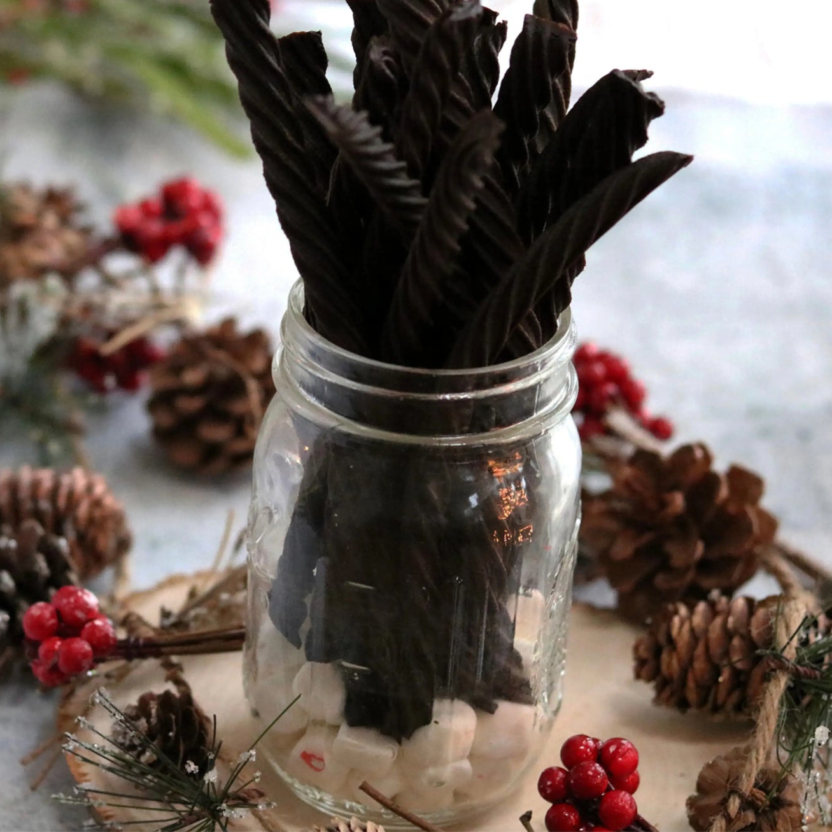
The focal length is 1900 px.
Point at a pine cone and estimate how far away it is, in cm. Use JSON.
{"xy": [676, 528], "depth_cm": 58.5}
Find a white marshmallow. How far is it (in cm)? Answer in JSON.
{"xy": [505, 731], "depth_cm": 49.3}
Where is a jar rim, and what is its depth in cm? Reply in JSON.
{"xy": [447, 374], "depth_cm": 45.3}
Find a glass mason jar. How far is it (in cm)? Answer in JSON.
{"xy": [410, 571], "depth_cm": 46.8}
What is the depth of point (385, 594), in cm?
47.2
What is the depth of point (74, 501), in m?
0.598
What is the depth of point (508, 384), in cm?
46.3
